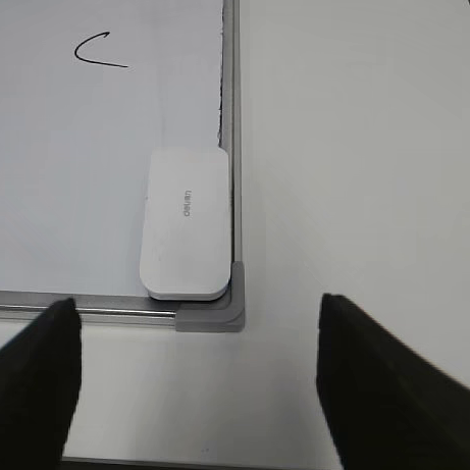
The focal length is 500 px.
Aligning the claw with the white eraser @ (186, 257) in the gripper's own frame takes 0.005 m left and 0.082 m down.
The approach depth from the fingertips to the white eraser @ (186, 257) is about 0.192 m.
